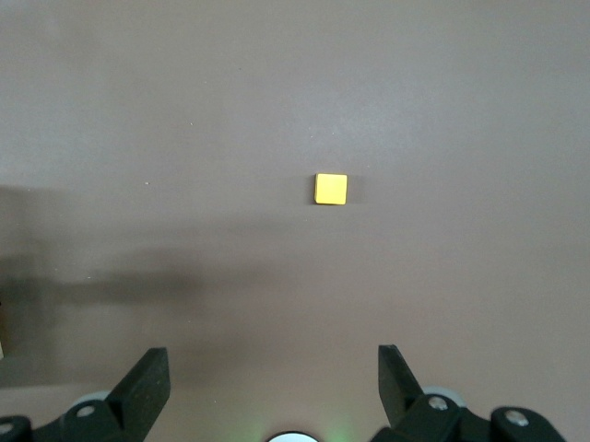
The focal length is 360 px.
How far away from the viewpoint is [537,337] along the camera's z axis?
2.283 feet

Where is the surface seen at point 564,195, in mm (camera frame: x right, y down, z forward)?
(494, -50, 653)

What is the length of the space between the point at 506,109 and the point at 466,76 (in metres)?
0.094

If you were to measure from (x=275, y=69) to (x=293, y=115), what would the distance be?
0.279 feet

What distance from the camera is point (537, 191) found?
653 mm

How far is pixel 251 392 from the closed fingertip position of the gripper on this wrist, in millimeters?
628

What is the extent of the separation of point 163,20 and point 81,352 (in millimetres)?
648

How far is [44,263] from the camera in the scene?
678 mm

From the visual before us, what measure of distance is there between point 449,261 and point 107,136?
2.213 feet

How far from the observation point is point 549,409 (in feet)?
2.359

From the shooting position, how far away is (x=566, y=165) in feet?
2.114

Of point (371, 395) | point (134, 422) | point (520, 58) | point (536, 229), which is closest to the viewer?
point (134, 422)

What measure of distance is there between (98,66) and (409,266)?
0.671 m

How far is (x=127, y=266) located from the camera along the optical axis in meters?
0.679

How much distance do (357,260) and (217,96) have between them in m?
0.393

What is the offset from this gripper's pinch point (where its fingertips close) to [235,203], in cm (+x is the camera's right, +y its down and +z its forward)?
(-10.3, -9.4, 49.7)

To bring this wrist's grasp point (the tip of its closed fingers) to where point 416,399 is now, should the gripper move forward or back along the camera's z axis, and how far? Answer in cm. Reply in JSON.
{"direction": "back", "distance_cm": 5.0}

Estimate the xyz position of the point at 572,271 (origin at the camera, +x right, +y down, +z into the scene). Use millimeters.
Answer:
(526, 93, 675)

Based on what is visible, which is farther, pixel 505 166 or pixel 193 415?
pixel 193 415

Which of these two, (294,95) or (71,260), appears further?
(71,260)

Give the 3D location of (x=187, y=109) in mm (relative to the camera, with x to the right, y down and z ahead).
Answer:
(-196, -203, 635)

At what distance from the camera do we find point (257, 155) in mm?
647

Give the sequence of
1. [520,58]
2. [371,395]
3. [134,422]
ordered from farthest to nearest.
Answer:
[371,395]
[520,58]
[134,422]

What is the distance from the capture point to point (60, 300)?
689 mm

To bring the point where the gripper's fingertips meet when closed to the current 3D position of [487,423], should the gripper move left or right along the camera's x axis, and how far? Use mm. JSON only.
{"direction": "right", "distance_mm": 66}

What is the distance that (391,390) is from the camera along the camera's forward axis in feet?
0.424
